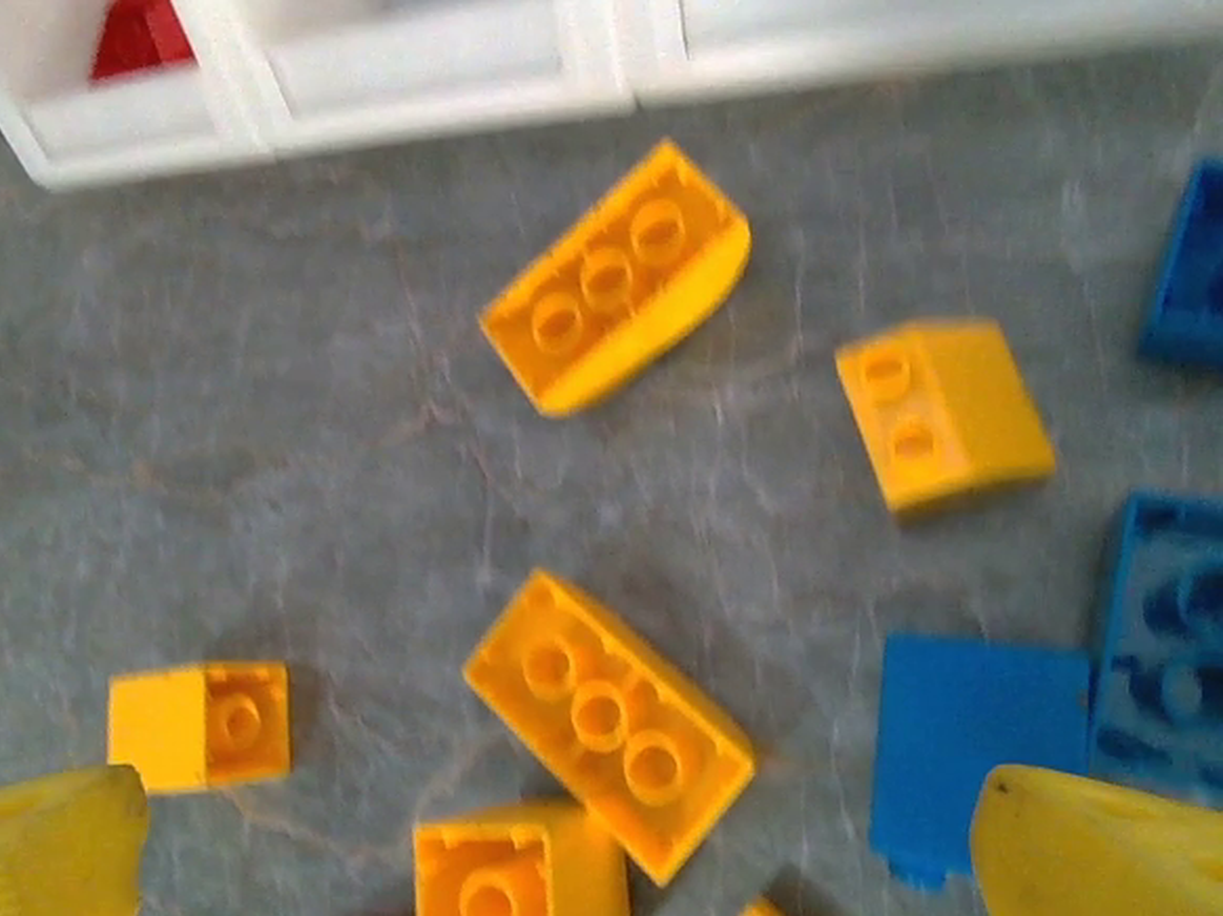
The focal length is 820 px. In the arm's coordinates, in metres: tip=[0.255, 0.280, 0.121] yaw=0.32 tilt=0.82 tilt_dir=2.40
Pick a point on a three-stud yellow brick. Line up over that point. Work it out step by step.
Three-stud yellow brick: at (610, 721)
Going straight down, the gripper lands at: (747, 759)
Offset right in the picture ~ -0.032 m
Offset up in the picture ~ 0.006 m
Picture right, in the arm's axes = (cos(yaw), sin(yaw)) = (cos(0.32), sin(0.32)) = (0.949, 0.315)
Picture up, in the arm's axes = (-sin(yaw), cos(yaw)) = (-0.315, 0.949)
Move = offset right * picture right + offset up * picture up = -0.032 * (0.949, 0.315) + 0.006 * (-0.315, 0.949) = (-0.032, -0.004) m
Target = tip + move = (0.255, 0.280) + (-0.032, -0.004) = (0.223, 0.276) m
Distance to move = sqrt((-0.032)**2 + (-0.004)**2) = 0.032 m
Lined up before the move (within 0.02 m)? 0.032 >= 0.02, so no
